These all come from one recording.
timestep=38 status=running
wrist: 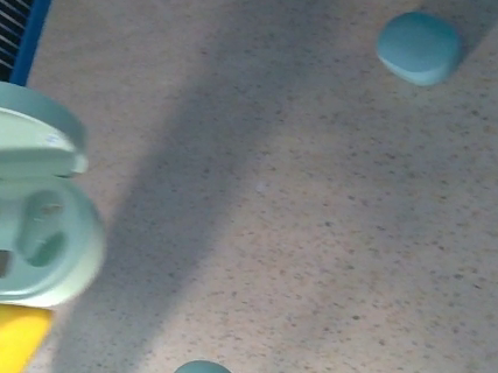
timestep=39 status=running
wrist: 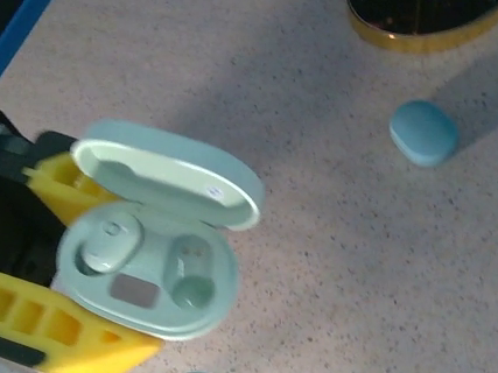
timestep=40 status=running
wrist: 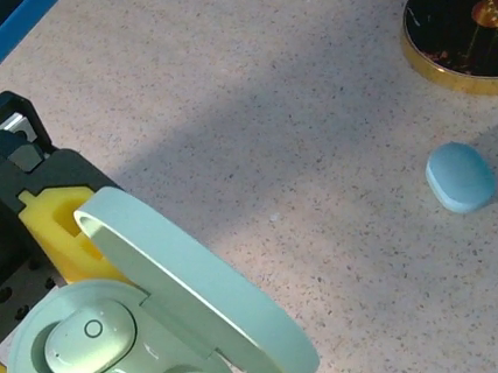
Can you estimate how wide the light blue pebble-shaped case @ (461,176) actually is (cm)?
~4.6 cm
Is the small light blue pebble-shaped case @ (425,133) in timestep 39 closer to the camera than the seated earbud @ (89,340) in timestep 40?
no
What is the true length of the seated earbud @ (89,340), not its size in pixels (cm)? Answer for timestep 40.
~2.2 cm
